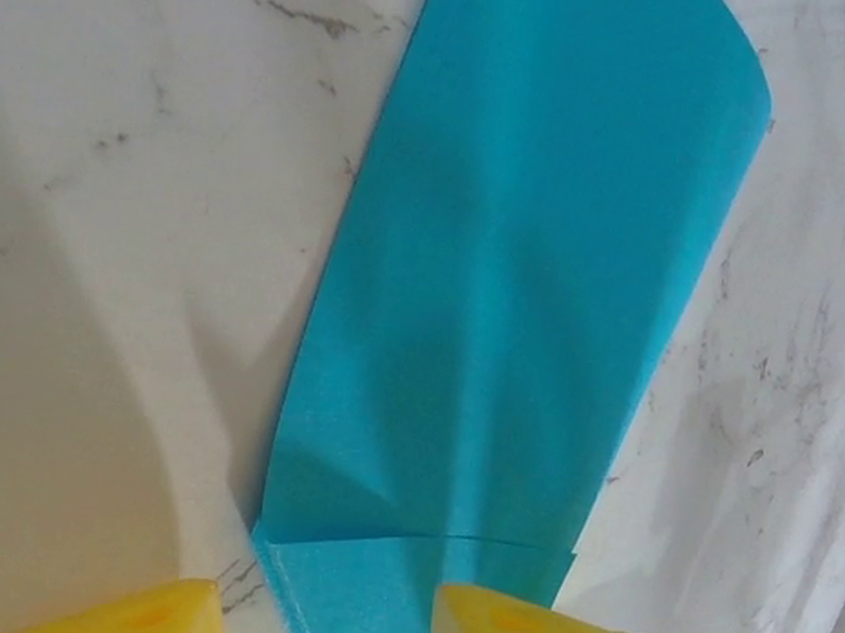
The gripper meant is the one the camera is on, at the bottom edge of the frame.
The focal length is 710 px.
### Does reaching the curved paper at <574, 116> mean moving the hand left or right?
right

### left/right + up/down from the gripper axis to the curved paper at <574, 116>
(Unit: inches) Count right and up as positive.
[1.5, 2.2]

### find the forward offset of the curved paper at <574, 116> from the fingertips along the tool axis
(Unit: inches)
2.1

